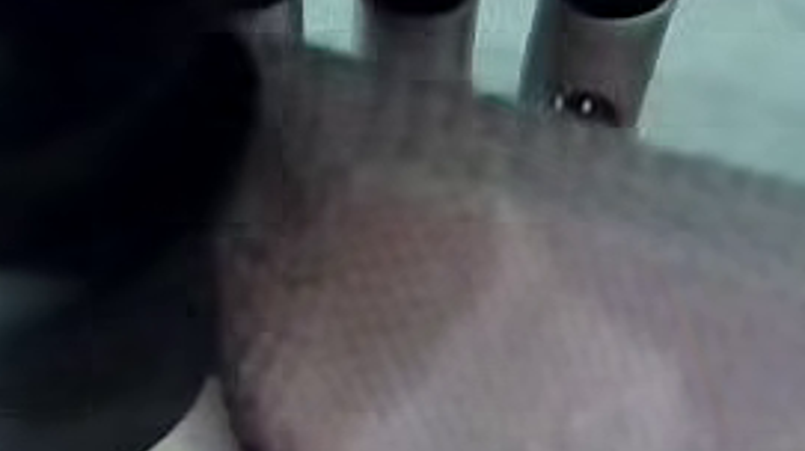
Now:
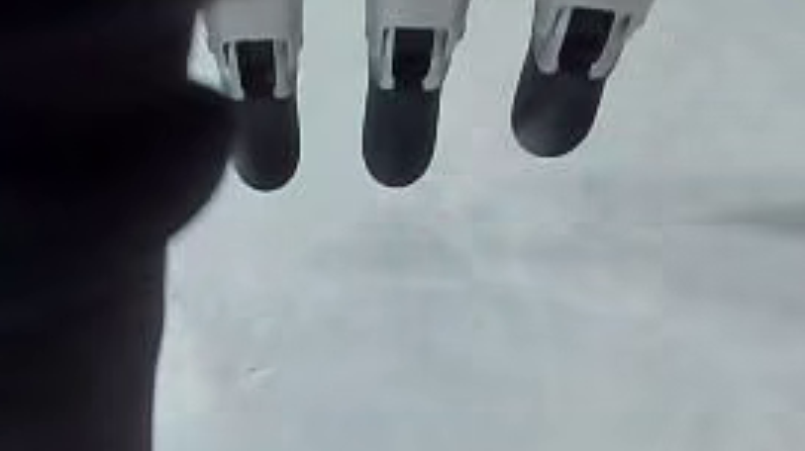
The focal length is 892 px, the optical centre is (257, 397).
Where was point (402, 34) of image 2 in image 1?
moved
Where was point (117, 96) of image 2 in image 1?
on the gripper
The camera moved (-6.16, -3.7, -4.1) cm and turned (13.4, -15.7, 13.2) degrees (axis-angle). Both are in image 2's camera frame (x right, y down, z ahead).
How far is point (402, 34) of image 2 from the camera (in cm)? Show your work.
Same point in image 1: it moved, so can't triangulate
Depth: about 13.8 cm
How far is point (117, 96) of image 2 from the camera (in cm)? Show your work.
Same point in image 1: it moves with the camera, so can't triangulate
Depth: about 5.4 cm
